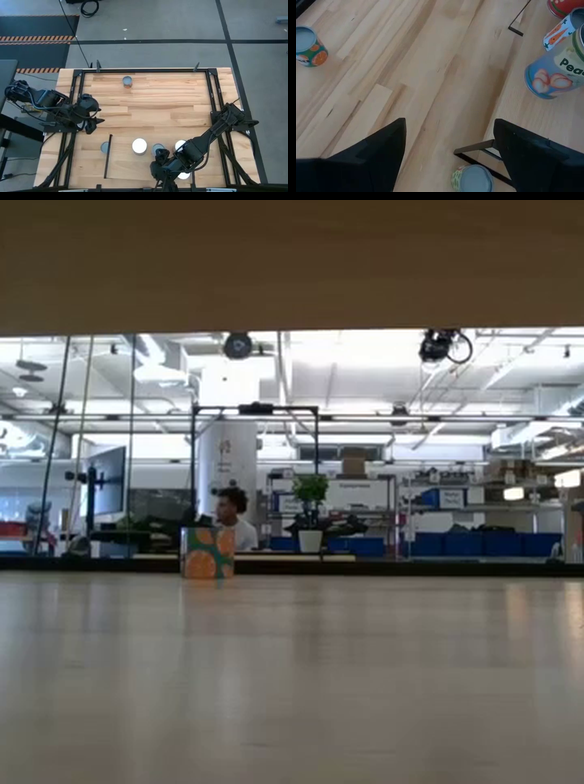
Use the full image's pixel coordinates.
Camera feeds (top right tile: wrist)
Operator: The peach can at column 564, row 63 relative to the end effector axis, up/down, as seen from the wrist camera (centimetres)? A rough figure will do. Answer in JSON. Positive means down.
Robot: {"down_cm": -2}
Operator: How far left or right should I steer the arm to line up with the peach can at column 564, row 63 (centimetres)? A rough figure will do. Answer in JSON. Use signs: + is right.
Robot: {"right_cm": 15}
